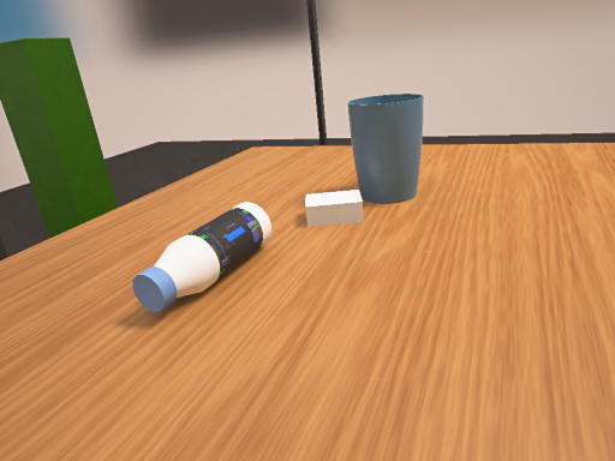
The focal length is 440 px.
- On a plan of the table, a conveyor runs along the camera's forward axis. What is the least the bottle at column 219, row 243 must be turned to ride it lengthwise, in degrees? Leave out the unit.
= 30
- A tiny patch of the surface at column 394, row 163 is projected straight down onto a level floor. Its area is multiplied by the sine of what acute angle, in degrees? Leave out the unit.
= 5
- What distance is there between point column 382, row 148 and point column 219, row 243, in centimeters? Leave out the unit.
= 22
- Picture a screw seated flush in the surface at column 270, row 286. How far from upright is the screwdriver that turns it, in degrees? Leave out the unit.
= 0
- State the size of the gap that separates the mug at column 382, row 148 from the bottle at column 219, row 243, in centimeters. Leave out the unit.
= 14
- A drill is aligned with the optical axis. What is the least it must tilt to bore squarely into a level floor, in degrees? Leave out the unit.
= 68
